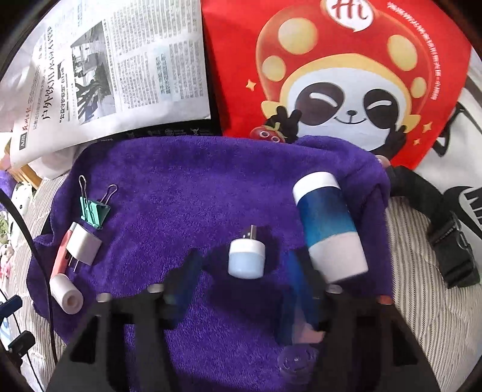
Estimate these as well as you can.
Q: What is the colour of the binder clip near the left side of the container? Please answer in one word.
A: Green
Q: Can the hand, opened 0.012 m, get around the item at pixel (245, 260)? Answer yes or no.
A: No.
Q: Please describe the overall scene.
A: A dark purple container holds several small items, including a binder clip, a small white object with a metal tip near the middle, and a blue and white block. Behind it are a sheet of printed newspaper and a red item decorated with a cartoon animal face. Dark, blurry gripper fingers are visible at the bottom of the view.
Q: Estimate the distance from the camera to the item at pixel (245, 260). I need it in m. Number only.
A: 0.111
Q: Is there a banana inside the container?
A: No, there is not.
Q: How far does the item at pixel (186, 180) sit from the item at pixel (245, 260)? I need it in m. Number only.
A: 0.098
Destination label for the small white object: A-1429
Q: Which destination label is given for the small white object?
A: A-1429
